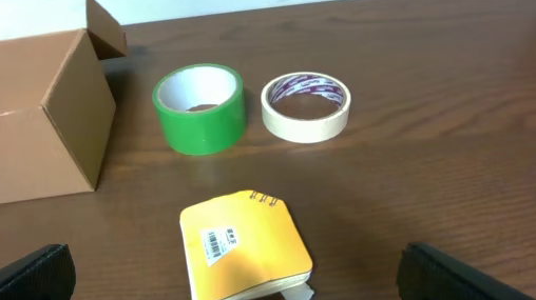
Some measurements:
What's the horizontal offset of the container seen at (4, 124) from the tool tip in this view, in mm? 167 millimeters to the left.
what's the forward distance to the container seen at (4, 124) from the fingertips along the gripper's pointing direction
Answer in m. 0.157 meters more.
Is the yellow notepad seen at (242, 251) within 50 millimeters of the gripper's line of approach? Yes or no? No.
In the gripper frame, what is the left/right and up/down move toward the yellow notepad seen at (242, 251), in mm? Move 5 millimeters to the right and 92 millimeters down.
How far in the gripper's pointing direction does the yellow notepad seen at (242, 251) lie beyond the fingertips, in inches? 4.3 inches ahead.
